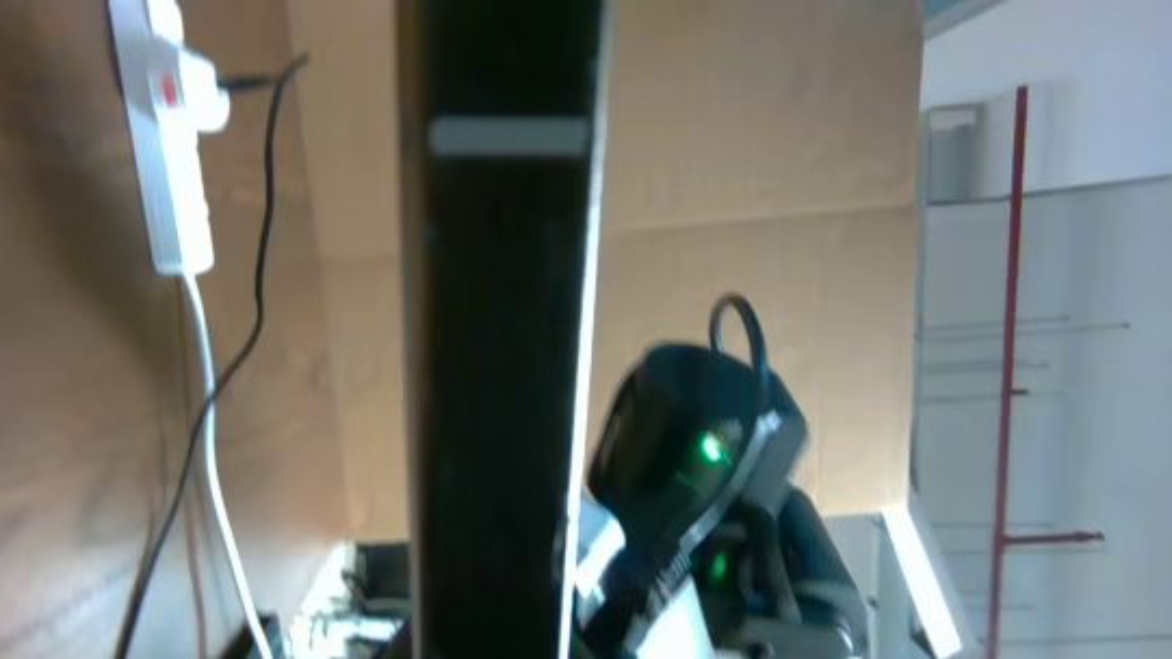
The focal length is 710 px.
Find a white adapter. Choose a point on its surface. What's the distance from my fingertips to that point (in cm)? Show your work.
Where the fingertips would meet: pixel (479, 640), depth ≈ 9.5 cm
White adapter: pixel (174, 98), depth ≈ 48.7 cm
Forward = object depth − fingertip depth = 48.7 − 9.5 = 39.2 cm
Right of the fingertips ≈ -21.6 cm
Down from the fingertips ≈ -23.7 cm
Distance = √(forward² + right² + down²) = √(39.2² + (-21.6)² + (-23.7)²) = 50.6 cm
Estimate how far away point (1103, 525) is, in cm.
273.3
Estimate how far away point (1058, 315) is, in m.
2.59
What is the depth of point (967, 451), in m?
2.78
